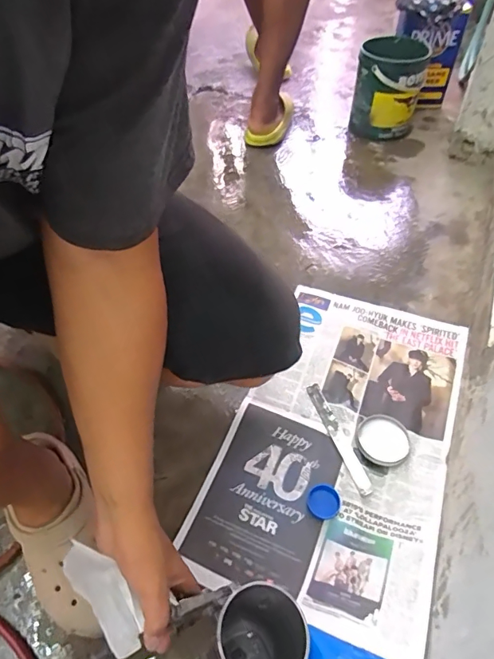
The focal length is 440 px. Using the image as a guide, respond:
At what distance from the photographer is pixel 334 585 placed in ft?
1.794

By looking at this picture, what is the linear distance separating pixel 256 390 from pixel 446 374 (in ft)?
1.050

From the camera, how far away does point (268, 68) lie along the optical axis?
112.8 cm

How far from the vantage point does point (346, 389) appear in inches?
28.74

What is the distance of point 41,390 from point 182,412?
9.33 inches

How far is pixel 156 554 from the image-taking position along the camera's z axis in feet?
1.401

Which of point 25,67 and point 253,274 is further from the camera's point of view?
point 253,274

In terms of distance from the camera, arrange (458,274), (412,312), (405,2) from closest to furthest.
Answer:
(412,312)
(458,274)
(405,2)

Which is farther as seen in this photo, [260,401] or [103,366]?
[260,401]

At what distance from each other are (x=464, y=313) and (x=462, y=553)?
0.476 meters

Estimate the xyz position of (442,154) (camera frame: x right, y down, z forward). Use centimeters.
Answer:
(52.7, -47.1, 119.9)

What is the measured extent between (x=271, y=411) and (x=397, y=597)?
29.7cm

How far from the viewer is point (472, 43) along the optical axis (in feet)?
5.121

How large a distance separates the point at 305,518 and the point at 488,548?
254 mm

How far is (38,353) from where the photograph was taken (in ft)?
2.559

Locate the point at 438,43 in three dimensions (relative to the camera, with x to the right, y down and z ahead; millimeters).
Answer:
(529, -788, 1230)

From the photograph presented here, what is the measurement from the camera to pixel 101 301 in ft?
1.185

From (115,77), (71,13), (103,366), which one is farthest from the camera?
(103,366)

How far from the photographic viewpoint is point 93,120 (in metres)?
0.252

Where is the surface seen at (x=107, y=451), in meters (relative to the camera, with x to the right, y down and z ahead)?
(-0.127, 0.111, 0.404)

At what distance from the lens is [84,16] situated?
20.8cm

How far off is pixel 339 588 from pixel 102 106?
0.566 meters

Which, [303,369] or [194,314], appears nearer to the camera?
[194,314]
